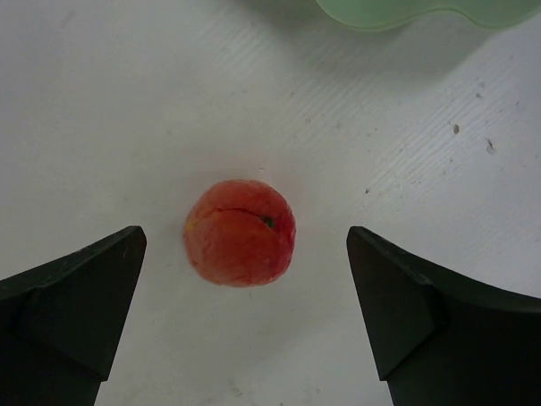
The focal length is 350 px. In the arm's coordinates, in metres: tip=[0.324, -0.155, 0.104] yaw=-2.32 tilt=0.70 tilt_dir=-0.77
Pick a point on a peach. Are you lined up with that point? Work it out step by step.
Peach: pixel (240, 246)
Where the gripper would land if lowered straight down: (245, 214)
Error right in the picture ≈ -0.003 m
Error up in the picture ≈ -0.017 m
Picture right, in the arm's axes = (cos(yaw), sin(yaw)) = (cos(-2.32), sin(-2.32)) = (-0.681, -0.732)
Picture up, in the arm's axes = (-sin(yaw), cos(yaw)) = (0.732, -0.681)
Move = error right × picture right + error up × picture up = -0.003 × (-0.681, -0.732) + (-0.017) × (0.732, -0.681) = (-0.010, 0.014) m
New position = tip + move = (0.324, -0.155) + (-0.010, 0.014) = (0.314, -0.141) m
Length of the move = √((-0.010)² + 0.014²) = 0.017 m
Lined up (within 0.02 m)? 0.017 < 0.02, so yes
